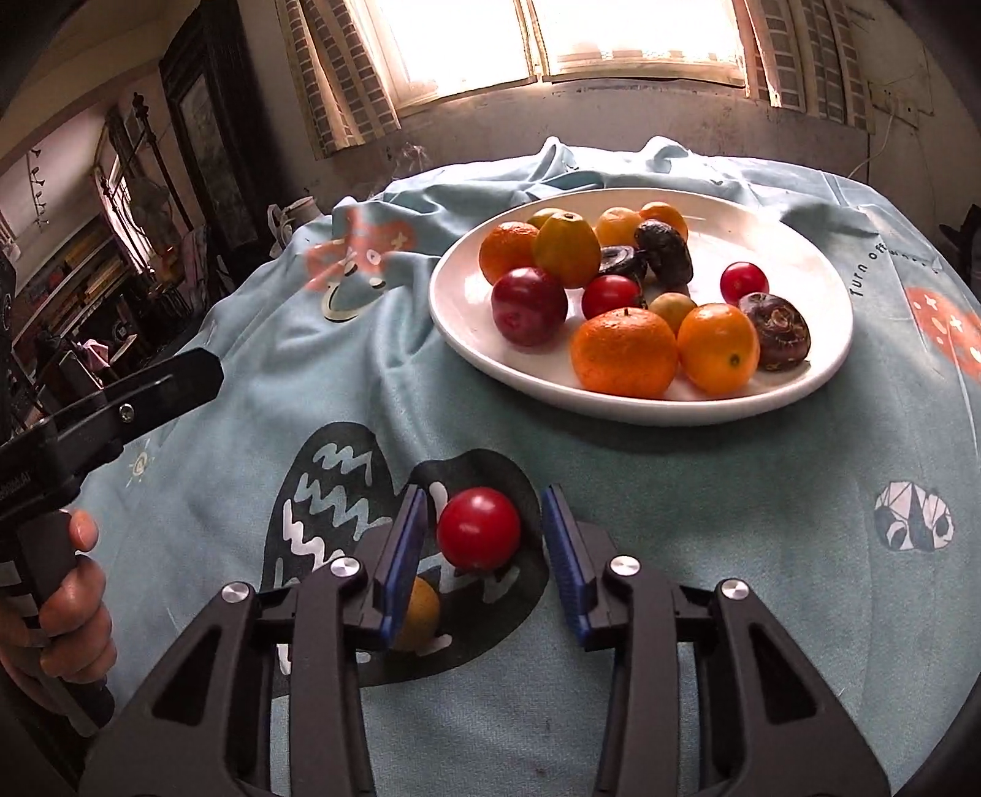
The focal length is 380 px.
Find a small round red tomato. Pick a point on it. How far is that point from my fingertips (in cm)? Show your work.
Where the fingertips would meet: pixel (489, 504), depth ≈ 12.9 cm
Small round red tomato: pixel (479, 528), depth ≈ 11.5 cm
Ahead = object depth − fingertip depth = 11.5 − 12.9 = -1.4 cm
Right of the fingertips ≈ -0.3 cm
Down from the fingertips ≈ 0.4 cm
Total distance = √(ahead² + right² + down²) = √((-1.4)² + (-0.3)² + 0.4²) = 1.5 cm
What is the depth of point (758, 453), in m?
0.122
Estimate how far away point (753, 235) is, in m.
0.208
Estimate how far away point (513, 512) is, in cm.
12.3
